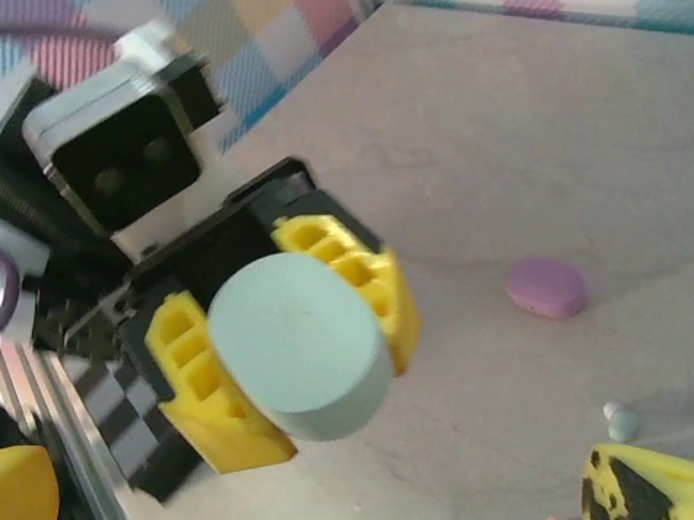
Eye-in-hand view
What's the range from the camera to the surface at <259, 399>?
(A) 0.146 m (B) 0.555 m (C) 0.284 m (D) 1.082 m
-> (A) 0.146 m
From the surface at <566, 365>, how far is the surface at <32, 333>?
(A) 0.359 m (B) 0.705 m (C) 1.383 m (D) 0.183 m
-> (A) 0.359 m
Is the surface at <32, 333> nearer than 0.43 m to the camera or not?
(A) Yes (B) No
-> (A) Yes
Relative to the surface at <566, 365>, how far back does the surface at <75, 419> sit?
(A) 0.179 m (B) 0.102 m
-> (A) 0.179 m
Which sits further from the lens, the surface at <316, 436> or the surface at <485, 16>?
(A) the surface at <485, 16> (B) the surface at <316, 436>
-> (A) the surface at <485, 16>
